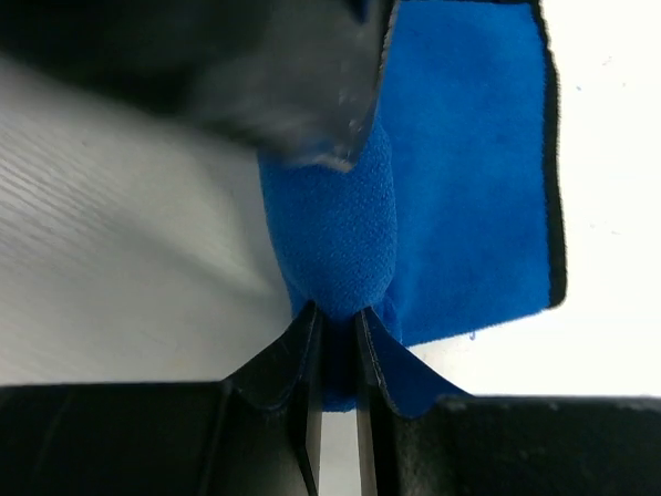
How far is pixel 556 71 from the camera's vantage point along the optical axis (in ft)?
0.623

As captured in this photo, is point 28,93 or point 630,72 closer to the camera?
point 28,93

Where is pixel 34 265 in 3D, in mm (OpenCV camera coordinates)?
(-100, 6, 149)

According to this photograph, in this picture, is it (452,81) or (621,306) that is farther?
(621,306)

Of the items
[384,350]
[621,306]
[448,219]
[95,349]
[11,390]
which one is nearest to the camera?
[11,390]

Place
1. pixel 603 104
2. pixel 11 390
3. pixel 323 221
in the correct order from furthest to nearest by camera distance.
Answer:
pixel 603 104 > pixel 323 221 > pixel 11 390

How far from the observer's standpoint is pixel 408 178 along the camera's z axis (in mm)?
171

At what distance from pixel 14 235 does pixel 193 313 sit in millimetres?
63

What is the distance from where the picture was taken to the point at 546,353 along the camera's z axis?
0.703ft

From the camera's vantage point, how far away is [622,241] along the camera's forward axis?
21.6 centimetres

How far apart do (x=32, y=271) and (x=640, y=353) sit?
0.290m

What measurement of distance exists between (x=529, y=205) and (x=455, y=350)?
0.240 ft

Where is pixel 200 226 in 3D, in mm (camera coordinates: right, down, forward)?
(-47, -8, 161)

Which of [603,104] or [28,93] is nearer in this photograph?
[28,93]

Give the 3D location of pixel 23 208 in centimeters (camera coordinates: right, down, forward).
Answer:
(-10.1, -1.3, 14.5)

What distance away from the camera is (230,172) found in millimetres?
161

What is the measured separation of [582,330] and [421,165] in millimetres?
129

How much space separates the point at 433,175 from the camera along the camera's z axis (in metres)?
0.174

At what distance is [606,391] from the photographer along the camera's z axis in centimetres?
23.0

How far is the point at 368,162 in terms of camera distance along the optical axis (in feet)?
0.412

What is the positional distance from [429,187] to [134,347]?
0.128 meters

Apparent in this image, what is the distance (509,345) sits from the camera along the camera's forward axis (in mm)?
207

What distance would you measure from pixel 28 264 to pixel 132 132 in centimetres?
5.7
